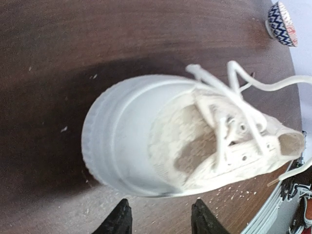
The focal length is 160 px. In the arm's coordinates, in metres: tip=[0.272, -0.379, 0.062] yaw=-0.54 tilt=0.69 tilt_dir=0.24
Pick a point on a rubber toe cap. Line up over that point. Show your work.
Rubber toe cap: pixel (122, 141)
Where the gripper would land: (132, 183)
Gap right in the image ≈ -0.024 m
Gap up in the image ≈ 0.043 m
Image right, in the arm's axes = (cos(yaw), sin(yaw)) = (cos(-0.54), sin(-0.54)) = (0.858, -0.514)
Image up, in the arm's axes = (-sin(yaw), cos(yaw)) = (0.514, 0.858)
Move = gap right * image right + gap up * image up = -0.024 * (0.858, -0.514) + 0.043 * (0.514, 0.858) = (0.002, 0.049) m
Goal = tip + move = (0.272, -0.379) + (0.002, 0.049) = (0.274, -0.330) m
Length of the move = sqrt(0.002^2 + 0.049^2) = 0.049 m
Lined up already (within 0.02 m)? 0.049 >= 0.02, so no
